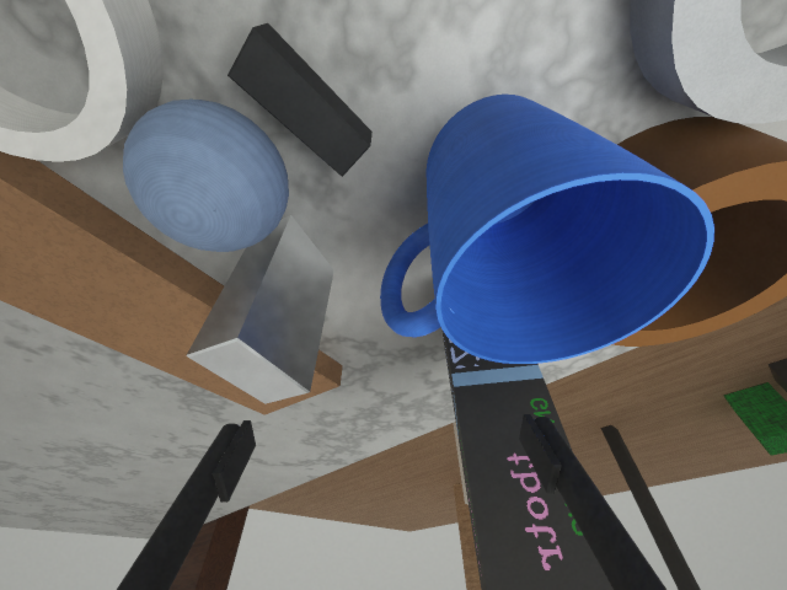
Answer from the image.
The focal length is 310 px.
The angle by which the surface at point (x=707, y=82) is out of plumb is 90°.
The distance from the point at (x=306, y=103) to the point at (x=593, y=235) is 12.1 cm.
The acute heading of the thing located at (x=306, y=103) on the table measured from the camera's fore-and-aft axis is 44°.
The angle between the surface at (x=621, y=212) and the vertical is 3°.
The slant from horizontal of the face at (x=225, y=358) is 0°.
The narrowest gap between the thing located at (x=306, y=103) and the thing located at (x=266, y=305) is 4.4 cm.
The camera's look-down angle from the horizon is 45°.
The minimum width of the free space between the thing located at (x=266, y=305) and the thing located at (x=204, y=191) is 0.7 cm.
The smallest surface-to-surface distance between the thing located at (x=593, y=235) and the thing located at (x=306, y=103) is 2.6 cm.
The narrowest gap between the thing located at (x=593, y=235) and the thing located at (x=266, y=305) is 3.8 cm.
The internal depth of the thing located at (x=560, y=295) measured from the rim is 8.4 cm.
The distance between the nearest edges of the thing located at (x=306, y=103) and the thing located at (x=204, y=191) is 0.7 cm.
